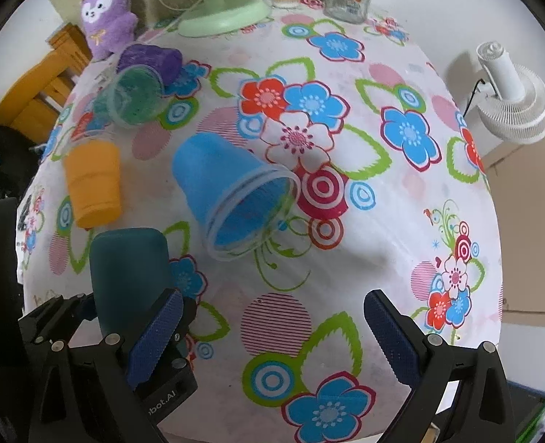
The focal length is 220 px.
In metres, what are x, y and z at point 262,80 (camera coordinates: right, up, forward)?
(-0.012, 0.164, 0.223)

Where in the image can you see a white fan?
(510, 95)

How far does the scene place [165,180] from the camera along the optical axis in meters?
0.200

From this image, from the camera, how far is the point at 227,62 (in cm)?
23.7

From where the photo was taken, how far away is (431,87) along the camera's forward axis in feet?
0.716

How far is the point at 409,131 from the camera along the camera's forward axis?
200 millimetres

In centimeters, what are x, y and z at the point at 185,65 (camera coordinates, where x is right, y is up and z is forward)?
(-12.0, 21.9, 24.2)

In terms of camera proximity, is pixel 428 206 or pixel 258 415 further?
pixel 428 206

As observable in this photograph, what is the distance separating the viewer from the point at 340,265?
0.174 metres

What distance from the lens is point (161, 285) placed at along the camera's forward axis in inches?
5.37

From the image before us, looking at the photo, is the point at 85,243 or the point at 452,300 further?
the point at 85,243

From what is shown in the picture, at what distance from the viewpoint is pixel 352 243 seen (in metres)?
0.177

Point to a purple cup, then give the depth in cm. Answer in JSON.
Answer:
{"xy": [150, 61], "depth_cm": 18.5}

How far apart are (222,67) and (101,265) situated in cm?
26.0

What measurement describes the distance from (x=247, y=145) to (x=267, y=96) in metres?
0.068

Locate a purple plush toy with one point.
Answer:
[106, 15]

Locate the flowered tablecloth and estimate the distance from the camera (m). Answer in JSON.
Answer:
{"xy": [347, 234], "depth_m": 0.179}

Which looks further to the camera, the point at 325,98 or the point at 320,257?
the point at 325,98

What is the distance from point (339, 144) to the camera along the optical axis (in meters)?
0.198

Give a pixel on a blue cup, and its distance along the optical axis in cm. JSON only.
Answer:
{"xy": [230, 194], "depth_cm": 11.8}

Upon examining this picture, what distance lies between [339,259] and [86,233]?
27.2cm

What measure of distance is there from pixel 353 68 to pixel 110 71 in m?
0.419
